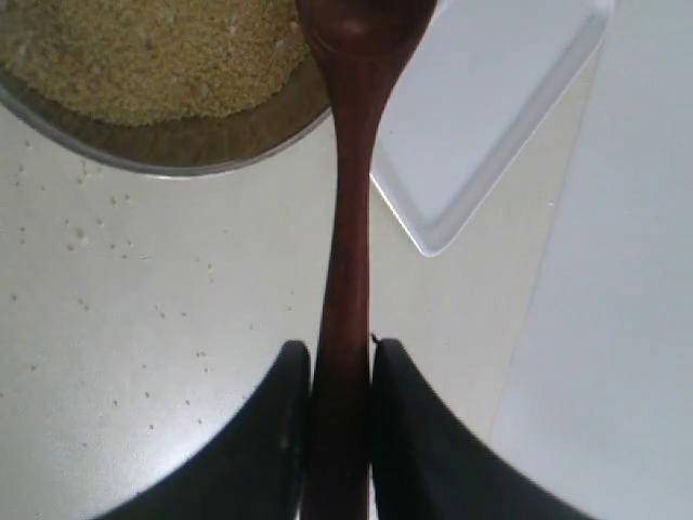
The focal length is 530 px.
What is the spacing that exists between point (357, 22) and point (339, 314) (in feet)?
0.261

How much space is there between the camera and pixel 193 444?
1.059 feet

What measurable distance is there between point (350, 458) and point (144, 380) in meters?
0.202

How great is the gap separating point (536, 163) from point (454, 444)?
47.7cm

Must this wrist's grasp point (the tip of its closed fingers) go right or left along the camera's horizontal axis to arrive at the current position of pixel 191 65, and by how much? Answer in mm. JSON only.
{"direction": "left", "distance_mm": 44}

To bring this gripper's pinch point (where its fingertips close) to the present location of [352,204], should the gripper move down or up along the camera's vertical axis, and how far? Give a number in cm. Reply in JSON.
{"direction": "up", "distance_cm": 3.9}

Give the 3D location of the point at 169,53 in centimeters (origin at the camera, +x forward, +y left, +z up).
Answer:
(15.1, 4.9, 5.2)

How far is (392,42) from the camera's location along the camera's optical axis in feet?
0.461

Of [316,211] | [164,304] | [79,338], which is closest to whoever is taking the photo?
[79,338]

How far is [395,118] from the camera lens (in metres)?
0.316

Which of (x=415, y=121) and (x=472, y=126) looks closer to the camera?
(x=415, y=121)

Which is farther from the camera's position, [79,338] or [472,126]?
[472,126]

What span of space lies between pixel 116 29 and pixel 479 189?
34.0 centimetres

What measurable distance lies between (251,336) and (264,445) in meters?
0.244

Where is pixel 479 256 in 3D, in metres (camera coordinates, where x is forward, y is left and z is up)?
(0.520, -0.131, -0.018)

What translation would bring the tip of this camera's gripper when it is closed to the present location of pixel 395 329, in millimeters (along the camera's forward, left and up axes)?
(340, -45, -48)

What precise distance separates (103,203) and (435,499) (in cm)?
18.2

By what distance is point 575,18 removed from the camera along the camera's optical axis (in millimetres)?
425

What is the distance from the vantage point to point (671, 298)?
0.565m

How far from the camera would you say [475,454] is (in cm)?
7.5

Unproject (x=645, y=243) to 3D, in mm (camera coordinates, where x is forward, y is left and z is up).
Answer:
(557, -312, -6)

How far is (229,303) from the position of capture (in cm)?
28.6

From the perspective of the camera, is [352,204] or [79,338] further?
[79,338]

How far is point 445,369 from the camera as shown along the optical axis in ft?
1.998

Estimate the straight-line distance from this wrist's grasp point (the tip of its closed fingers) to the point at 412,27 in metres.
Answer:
0.093

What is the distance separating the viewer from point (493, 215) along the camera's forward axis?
49.7 centimetres

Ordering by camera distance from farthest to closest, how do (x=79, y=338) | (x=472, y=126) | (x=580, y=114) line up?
(x=580, y=114) > (x=472, y=126) > (x=79, y=338)
